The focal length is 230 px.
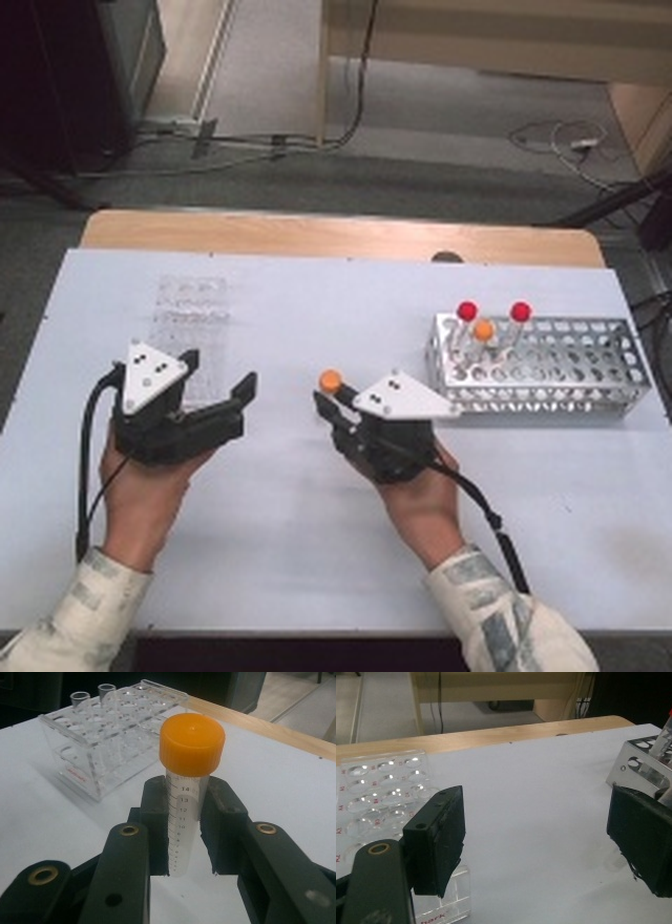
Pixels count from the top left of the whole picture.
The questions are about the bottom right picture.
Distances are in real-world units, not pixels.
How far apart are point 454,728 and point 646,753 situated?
1757mm

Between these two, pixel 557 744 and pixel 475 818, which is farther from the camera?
pixel 557 744

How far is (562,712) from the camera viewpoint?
183.3cm

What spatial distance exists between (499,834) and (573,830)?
0.092m

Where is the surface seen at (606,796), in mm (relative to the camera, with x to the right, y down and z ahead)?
(152, -2, 332)

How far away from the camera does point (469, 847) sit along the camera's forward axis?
0.801 feet

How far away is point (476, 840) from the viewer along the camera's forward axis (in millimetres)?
252

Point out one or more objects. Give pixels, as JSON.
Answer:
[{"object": "clear rack", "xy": [391, 803]}]

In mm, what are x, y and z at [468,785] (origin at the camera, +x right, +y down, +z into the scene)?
(-49, -17, 321)

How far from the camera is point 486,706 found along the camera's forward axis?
7.504 ft

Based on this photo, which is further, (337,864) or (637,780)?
(637,780)

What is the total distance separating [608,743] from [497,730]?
23.7 cm

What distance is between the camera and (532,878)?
224 mm

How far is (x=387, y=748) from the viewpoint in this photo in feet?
1.339

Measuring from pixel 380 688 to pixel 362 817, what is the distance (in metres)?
2.843

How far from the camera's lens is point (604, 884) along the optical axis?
22.5 centimetres

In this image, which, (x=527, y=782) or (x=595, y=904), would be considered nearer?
(x=595, y=904)

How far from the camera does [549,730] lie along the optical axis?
20.66 inches
